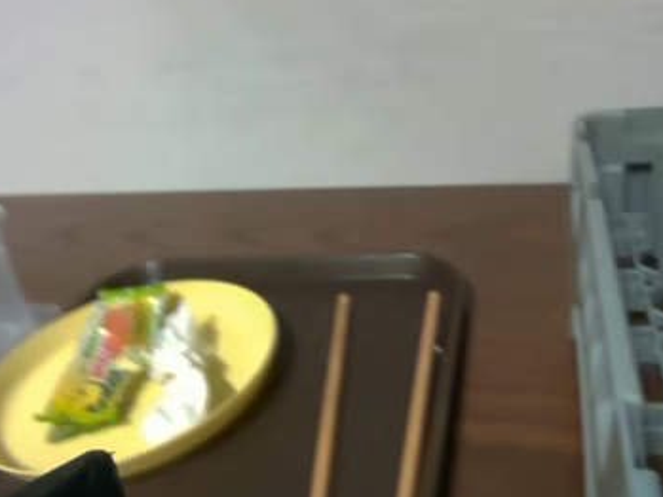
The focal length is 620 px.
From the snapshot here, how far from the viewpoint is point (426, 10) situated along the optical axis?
0.54 m

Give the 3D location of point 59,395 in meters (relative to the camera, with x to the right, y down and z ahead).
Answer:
(-0.164, 0.090, 0.396)

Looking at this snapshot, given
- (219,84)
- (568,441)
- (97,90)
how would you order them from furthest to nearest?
(97,90) → (219,84) → (568,441)

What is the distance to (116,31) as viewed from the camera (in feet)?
2.15

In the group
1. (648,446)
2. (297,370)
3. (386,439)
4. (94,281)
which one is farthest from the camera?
(94,281)

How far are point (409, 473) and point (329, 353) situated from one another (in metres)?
0.12

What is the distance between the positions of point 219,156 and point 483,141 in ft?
0.93

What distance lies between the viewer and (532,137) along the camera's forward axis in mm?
560

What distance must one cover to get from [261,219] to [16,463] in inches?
12.47

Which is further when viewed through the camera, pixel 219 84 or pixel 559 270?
pixel 219 84

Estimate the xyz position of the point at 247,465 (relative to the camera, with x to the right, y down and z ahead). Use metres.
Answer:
(-0.043, 0.115, 0.328)

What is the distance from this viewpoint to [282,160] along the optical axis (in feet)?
2.16

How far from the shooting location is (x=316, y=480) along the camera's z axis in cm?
30.6

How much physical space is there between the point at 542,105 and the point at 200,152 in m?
0.36

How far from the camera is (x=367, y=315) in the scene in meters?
0.43

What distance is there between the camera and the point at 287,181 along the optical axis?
2.199ft

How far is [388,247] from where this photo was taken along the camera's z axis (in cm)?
51.9

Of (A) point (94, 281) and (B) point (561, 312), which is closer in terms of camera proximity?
(B) point (561, 312)

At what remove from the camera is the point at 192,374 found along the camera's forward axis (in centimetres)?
36.2

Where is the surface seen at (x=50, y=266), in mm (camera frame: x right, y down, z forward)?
(-255, 17, 602)

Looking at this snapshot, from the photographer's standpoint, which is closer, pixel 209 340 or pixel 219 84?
pixel 209 340

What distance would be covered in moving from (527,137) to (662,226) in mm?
183

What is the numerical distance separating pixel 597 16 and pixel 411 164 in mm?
214
